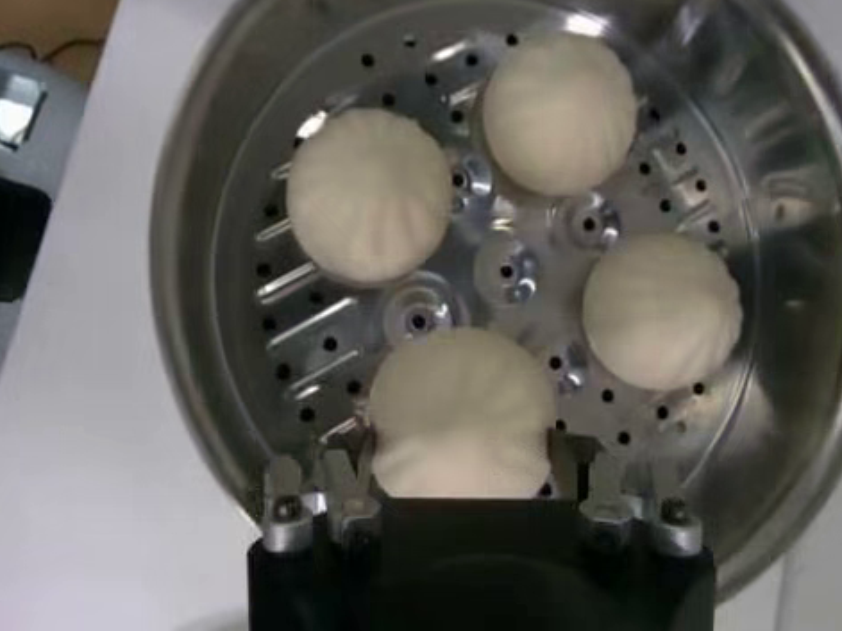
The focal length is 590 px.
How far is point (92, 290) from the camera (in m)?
0.403
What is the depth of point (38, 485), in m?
0.388
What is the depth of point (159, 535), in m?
0.397
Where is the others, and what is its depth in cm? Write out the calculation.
Position in the image: (369, 192)
Opposite edges: (308, 256), (429, 135)
Apparent size = sqrt((429 - 308)**2 + (256 - 135)**2) = 171 px
Real size ~ 7.7 cm
Distance from the camera = focal length * real size / apparent size = 590 * 7.7 / 171 = 26.6 cm
